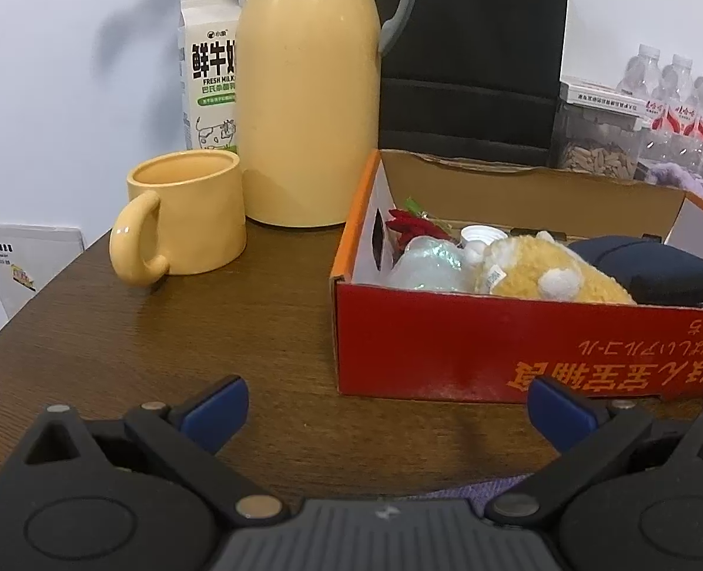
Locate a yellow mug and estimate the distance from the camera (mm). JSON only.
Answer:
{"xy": [186, 214], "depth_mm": 300}

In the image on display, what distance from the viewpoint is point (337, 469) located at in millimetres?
186

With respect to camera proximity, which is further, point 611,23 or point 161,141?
point 161,141

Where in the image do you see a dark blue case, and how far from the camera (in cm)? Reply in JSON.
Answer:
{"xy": [656, 266], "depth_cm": 20.9}

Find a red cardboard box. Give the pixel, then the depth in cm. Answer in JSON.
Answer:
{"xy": [509, 349], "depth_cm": 19.2}

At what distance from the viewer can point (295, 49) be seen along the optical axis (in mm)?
316

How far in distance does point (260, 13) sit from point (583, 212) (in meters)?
0.344

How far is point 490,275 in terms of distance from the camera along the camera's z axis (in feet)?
0.647

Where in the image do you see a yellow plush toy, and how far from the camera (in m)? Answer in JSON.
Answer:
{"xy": [545, 272], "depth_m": 0.185}

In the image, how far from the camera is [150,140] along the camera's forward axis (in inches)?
25.63

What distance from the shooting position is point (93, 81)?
1.987 ft

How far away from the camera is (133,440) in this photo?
0.274 ft

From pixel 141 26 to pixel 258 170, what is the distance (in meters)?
0.436

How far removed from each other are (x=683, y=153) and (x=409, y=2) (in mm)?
468

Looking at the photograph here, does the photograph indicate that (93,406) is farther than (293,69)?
No

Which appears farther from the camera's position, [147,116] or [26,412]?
[147,116]

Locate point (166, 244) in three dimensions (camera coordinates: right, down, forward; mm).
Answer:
(-139, -29, 308)

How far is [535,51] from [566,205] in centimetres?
18.7

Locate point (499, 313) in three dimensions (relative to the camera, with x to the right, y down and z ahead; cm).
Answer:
(6.3, 1.2, 18.0)

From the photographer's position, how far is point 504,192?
1.235 feet

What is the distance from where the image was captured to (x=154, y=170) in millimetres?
339
